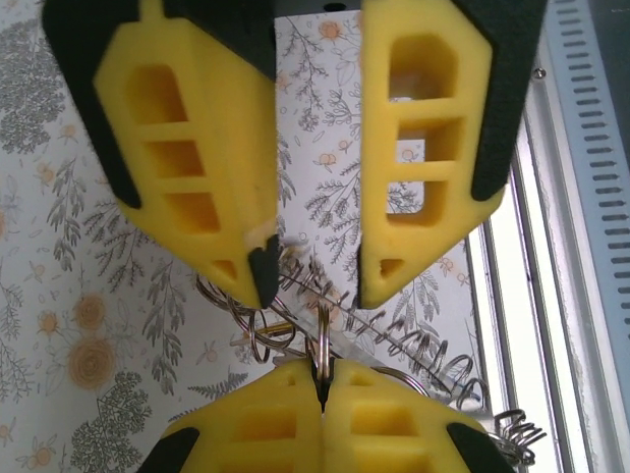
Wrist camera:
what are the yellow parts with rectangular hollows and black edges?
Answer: robot gripper fingers
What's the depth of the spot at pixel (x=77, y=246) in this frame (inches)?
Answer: 13.8
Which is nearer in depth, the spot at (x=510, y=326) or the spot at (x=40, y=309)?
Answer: spot at (x=510, y=326)
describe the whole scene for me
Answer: Yellow and black gripper fingers come in from the top and bottom of the view, with the lower pair closed on a thin metal loop. A tangle of curled metal wire or rings lies around it on a pale surface printed with flowers and leaves. A shiny metal rail and a light blue slotted strip run along the right side.
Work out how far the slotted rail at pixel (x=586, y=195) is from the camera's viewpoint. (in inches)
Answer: 12.0
